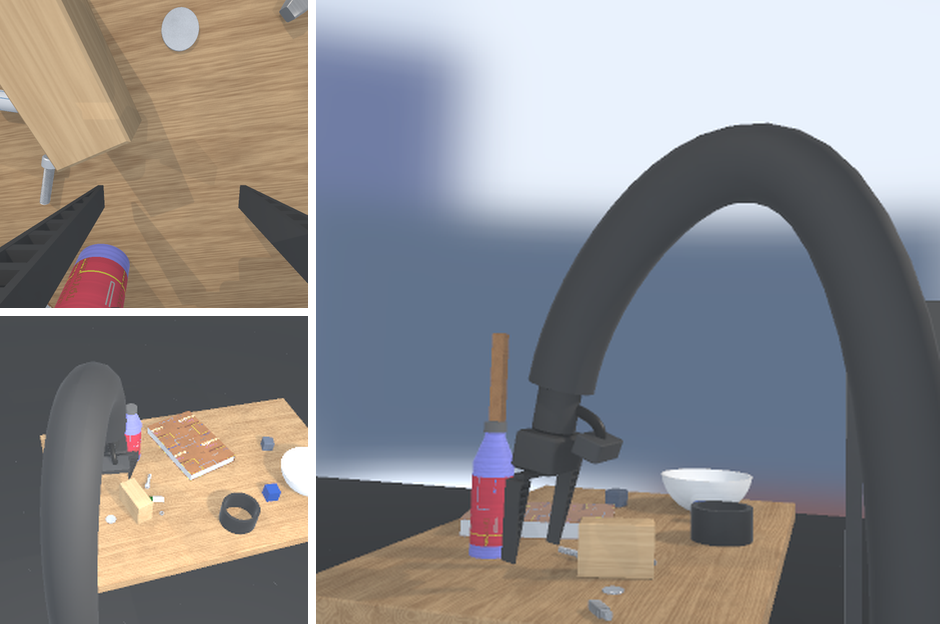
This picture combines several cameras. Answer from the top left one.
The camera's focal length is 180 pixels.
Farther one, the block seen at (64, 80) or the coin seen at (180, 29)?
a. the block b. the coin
b.
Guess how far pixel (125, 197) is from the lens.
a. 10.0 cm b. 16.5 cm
b.
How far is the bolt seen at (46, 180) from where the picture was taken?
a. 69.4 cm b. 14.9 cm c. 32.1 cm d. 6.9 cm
b.
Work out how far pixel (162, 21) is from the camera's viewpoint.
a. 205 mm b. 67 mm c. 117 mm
c.
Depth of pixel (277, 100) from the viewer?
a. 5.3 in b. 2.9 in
a.
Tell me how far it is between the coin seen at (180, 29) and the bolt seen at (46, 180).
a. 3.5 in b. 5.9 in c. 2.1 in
b.
